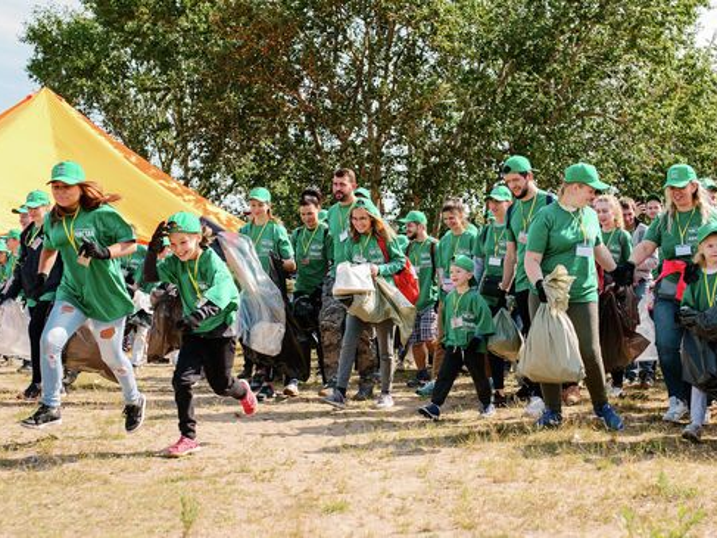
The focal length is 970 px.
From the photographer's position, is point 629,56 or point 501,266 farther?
point 629,56

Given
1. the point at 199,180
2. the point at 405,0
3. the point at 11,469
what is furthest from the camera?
the point at 199,180

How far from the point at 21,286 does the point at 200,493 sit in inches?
231

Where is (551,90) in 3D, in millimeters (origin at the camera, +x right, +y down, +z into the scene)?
(4127, -3815, 20905)

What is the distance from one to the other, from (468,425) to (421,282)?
366 centimetres

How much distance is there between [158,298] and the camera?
7.60 m

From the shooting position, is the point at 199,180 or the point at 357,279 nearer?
the point at 357,279

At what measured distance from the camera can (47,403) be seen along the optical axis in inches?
257

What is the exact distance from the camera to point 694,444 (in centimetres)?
664

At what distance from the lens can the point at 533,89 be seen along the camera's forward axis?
20720 millimetres

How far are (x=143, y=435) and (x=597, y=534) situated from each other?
12.6 ft

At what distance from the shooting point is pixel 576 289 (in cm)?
689

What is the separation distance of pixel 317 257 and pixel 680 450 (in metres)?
4.32

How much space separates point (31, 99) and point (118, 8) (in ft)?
33.9

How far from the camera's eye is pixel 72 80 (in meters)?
31.2

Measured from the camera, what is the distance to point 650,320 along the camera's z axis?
29.9 ft

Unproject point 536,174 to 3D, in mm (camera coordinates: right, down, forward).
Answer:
(3772, -1996, 20675)

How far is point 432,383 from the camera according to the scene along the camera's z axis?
382 inches

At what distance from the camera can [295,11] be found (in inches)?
797

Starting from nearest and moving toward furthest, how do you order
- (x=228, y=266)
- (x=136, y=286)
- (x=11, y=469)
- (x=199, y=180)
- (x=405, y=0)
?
(x=11, y=469)
(x=228, y=266)
(x=136, y=286)
(x=405, y=0)
(x=199, y=180)

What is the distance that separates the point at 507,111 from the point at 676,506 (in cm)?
1683

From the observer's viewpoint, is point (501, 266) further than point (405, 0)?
No

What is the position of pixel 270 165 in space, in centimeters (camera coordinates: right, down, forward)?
(-211, -246, 2313)
